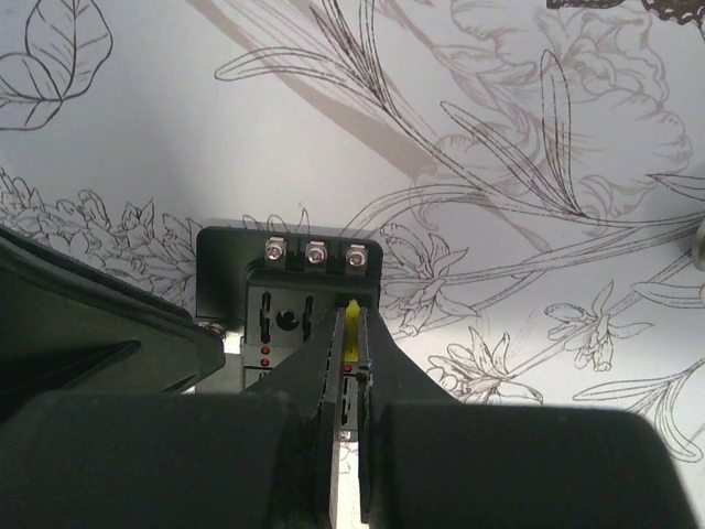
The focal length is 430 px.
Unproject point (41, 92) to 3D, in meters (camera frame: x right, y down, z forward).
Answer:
(-0.113, -0.063, 0.154)

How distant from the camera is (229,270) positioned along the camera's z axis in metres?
0.165

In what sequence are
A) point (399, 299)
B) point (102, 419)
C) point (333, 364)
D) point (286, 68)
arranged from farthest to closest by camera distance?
point (399, 299) → point (286, 68) → point (333, 364) → point (102, 419)

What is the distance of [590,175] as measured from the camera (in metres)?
0.167

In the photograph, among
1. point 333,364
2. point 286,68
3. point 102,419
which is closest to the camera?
point 102,419

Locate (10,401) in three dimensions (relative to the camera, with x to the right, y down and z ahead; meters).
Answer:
(-0.081, 0.031, 0.100)

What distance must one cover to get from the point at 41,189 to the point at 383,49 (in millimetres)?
138

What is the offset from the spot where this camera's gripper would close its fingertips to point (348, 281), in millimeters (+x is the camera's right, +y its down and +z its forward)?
(3, -13, 9)

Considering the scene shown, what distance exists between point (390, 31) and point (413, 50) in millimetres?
10

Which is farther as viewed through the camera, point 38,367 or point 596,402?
point 596,402

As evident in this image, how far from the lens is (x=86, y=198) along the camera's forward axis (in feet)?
0.533

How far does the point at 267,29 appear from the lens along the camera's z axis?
152 millimetres

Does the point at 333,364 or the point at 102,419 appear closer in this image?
the point at 102,419

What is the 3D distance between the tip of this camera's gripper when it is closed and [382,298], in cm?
3.1

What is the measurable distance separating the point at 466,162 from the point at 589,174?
0.161 ft

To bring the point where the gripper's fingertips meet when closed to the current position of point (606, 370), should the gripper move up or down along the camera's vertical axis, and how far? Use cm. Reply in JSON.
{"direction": "down", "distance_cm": 2.7}

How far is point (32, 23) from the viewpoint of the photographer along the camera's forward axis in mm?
149

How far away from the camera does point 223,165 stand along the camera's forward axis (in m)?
0.161

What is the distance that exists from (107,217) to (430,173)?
12.4cm

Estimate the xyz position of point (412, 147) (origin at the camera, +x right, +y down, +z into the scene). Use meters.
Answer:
(0.021, -0.045, 0.162)

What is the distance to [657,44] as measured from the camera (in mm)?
157

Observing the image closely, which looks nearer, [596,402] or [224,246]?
[224,246]

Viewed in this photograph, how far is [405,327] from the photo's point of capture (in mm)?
178

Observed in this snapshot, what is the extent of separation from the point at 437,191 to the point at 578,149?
0.185ft

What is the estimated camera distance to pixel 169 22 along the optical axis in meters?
0.150

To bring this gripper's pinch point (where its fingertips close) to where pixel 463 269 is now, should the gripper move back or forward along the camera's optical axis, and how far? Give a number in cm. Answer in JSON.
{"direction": "forward", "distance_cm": 2.4}

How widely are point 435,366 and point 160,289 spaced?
116mm
